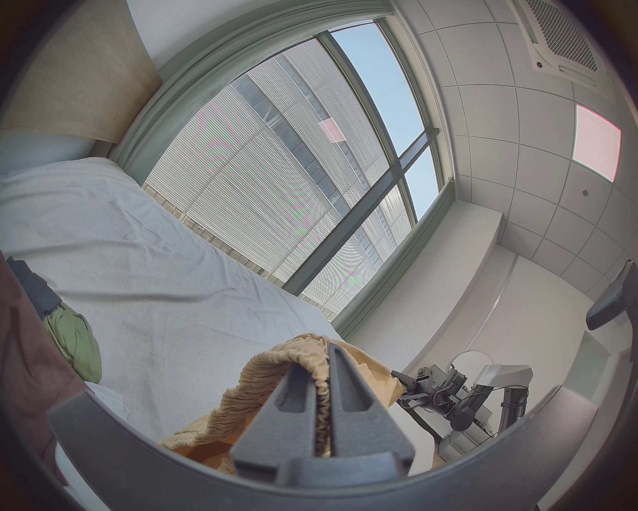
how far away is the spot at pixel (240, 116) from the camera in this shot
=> 2.8 feet.
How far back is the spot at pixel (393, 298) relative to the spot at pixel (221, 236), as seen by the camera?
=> 3.2 feet.
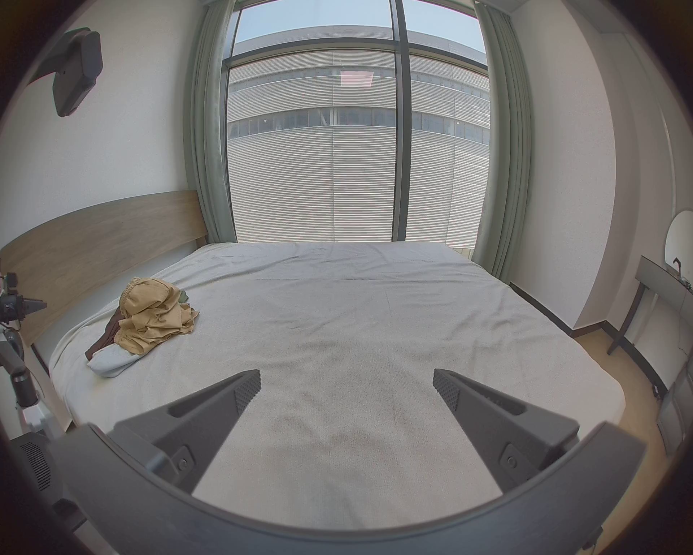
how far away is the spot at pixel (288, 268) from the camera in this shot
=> 2.9 feet.
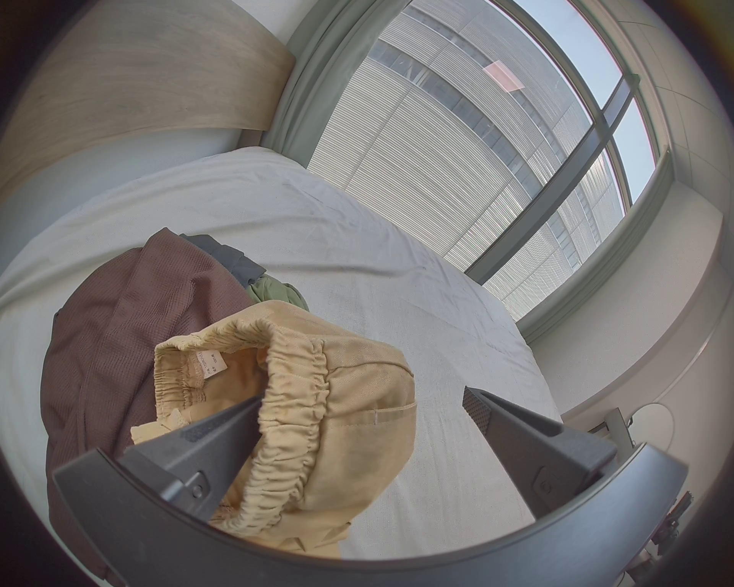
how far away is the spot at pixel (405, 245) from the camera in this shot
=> 2.8 feet.
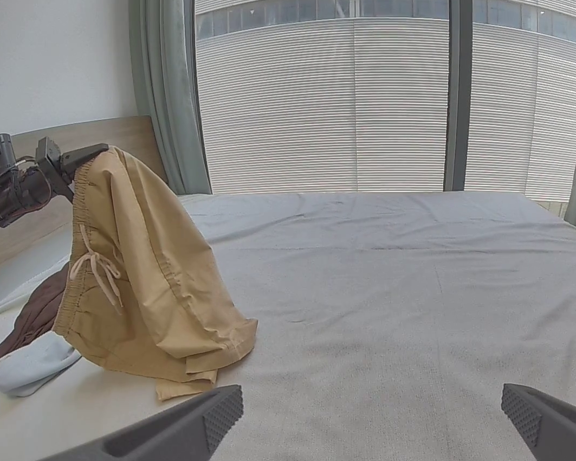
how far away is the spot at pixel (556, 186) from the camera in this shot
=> 3.5 feet.
